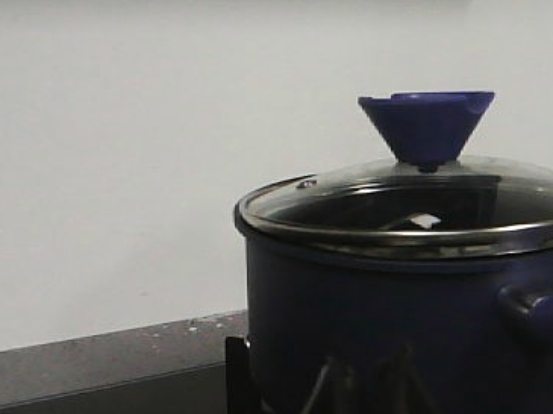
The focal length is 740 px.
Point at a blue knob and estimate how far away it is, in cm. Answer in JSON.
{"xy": [424, 122], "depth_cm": 30.7}
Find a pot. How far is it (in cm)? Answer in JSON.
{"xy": [382, 310], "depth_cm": 27.0}
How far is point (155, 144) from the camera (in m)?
0.536
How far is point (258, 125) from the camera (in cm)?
56.6
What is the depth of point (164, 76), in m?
0.528
